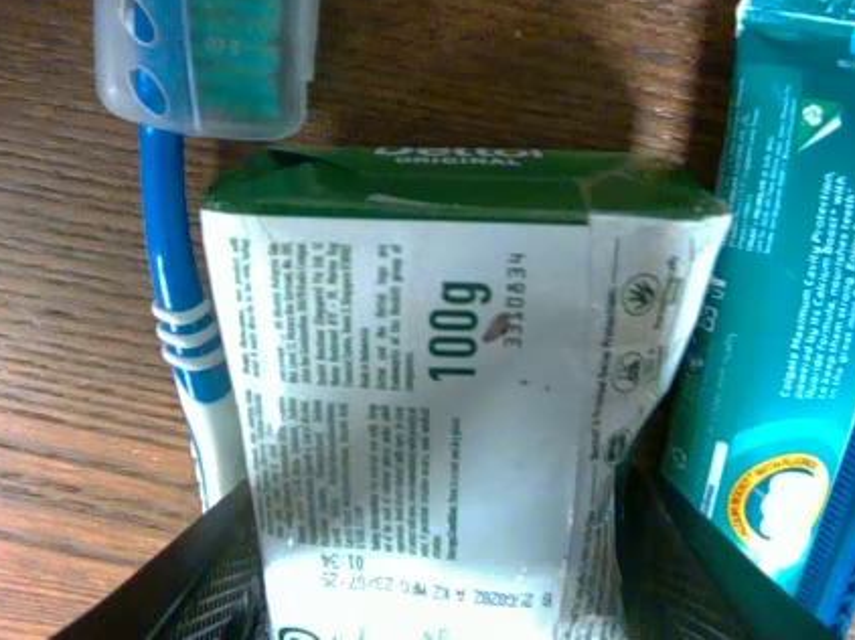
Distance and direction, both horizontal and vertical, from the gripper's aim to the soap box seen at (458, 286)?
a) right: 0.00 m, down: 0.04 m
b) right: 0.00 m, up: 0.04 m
b
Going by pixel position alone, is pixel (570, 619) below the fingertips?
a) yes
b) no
a
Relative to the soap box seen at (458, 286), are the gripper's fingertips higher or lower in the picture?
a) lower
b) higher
a
